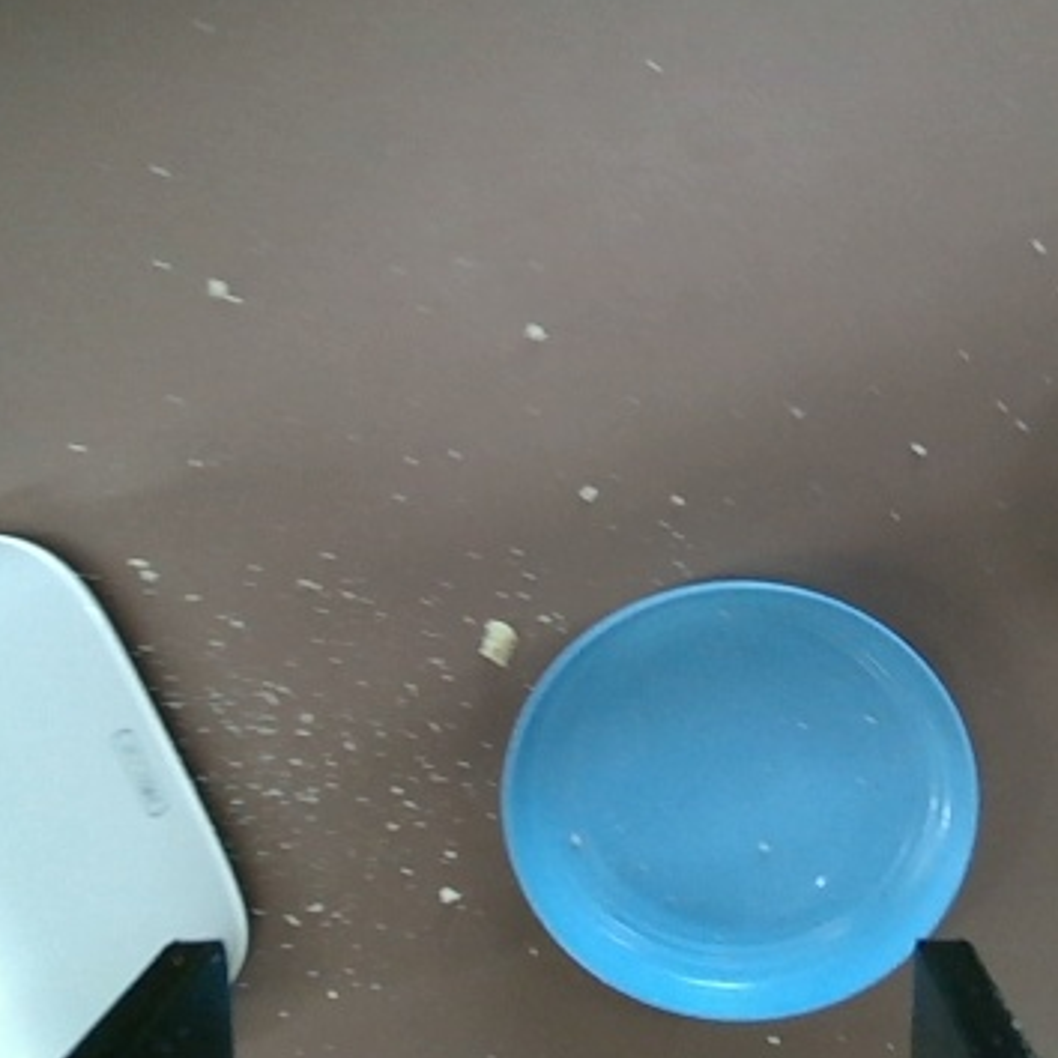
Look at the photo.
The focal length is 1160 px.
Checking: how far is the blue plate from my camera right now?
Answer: about 19.7 in
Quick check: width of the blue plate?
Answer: about 7.7 in
